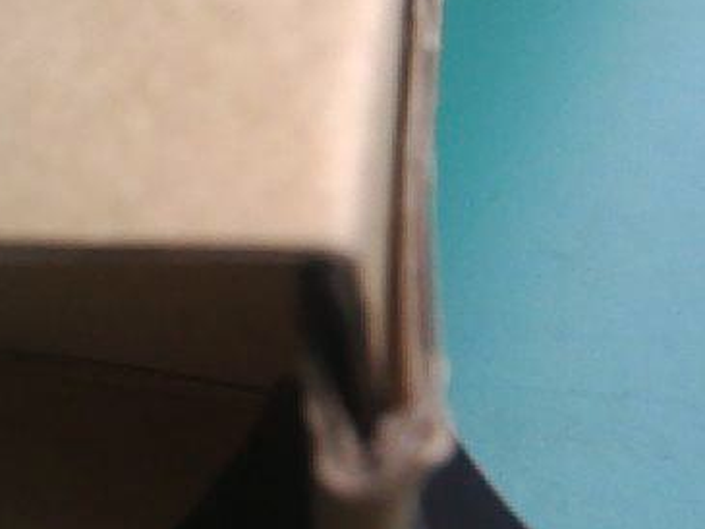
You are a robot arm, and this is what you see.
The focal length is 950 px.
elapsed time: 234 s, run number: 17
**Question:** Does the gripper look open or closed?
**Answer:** can't tell from this view

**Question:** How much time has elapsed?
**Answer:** 234 s

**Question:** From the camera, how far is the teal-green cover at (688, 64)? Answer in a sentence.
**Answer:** The teal-green cover at (688, 64) sits about 32.0 cm away.

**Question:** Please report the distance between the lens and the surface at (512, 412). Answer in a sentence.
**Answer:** Its depth is about 25.1 cm.

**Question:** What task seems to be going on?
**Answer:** handling a cardboard-like box

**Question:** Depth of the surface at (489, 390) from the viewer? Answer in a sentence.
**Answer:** The surface at (489, 390) sits about 25.4 cm away.

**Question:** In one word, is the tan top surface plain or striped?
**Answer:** plain

